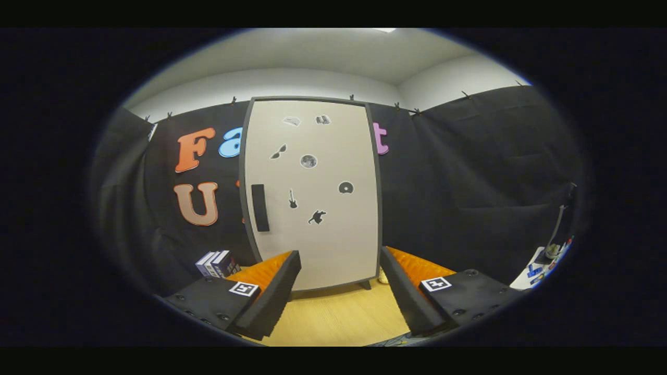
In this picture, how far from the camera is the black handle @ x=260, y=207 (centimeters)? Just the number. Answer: 40.2
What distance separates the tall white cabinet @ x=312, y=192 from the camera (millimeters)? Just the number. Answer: 462
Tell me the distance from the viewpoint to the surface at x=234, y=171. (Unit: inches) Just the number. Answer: 36.2
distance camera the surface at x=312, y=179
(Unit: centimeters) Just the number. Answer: 46.2
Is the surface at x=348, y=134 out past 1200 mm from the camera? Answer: nope
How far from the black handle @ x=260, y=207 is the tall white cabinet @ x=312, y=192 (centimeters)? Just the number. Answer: 14.7
